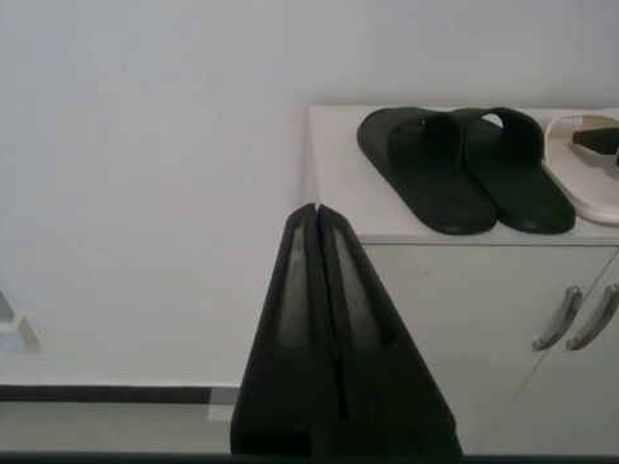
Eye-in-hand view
Determine whether the cabinet at (437, 297) is positioned at a distance of less than 20 centimeters from the camera. Answer: No.
between pixel (50, 210) and pixel (194, 324) which is further from camera Answer: Pixel (194, 324).
the camera and pixel (600, 377) less than 70 centimeters apart? Answer: Yes.
